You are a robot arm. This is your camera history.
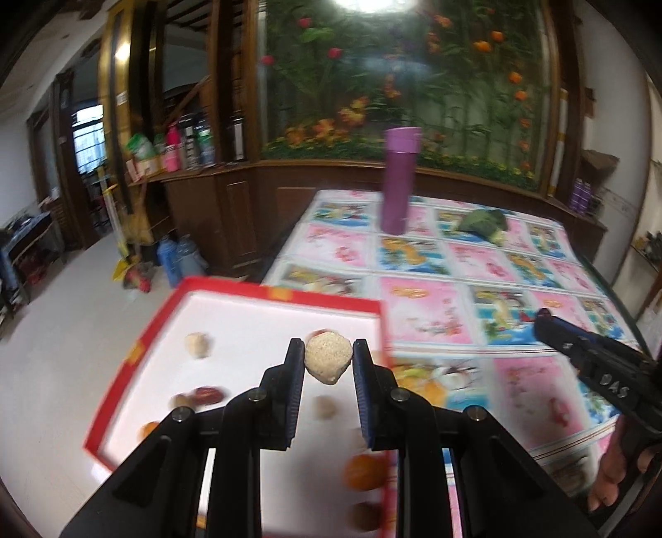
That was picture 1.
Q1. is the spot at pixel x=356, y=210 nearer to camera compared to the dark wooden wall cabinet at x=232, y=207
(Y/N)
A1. Y

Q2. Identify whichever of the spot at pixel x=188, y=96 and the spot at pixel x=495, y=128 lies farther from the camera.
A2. the spot at pixel x=188, y=96

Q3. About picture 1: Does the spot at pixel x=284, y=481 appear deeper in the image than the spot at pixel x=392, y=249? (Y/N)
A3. N

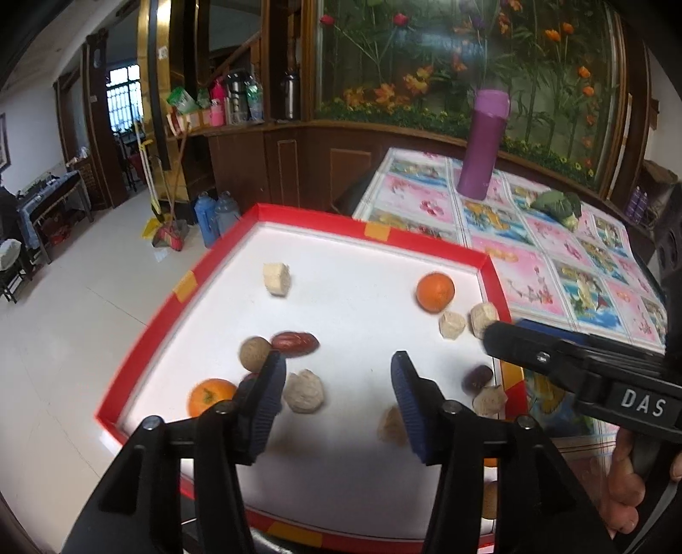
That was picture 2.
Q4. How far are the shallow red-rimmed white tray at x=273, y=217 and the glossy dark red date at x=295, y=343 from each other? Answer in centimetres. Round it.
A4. 17 centimetres

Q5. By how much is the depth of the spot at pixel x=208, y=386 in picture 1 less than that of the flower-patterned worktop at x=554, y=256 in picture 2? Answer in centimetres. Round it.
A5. 10 centimetres

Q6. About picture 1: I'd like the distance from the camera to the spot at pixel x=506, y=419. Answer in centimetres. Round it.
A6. 18 centimetres

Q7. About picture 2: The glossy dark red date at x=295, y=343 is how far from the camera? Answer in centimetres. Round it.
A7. 17 centimetres

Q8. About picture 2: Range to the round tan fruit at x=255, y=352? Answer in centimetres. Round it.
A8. 15 centimetres

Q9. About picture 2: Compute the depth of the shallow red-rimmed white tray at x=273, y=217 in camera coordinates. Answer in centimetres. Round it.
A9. 28 centimetres

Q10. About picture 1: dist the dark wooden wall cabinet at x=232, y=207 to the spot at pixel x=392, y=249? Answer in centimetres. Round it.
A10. 122 centimetres

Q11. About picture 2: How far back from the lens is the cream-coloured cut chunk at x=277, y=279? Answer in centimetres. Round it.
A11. 20 centimetres

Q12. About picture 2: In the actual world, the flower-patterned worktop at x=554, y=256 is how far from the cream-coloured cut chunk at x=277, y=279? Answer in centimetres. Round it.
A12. 41 centimetres

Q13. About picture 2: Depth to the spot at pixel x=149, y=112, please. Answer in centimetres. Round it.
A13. 124 centimetres

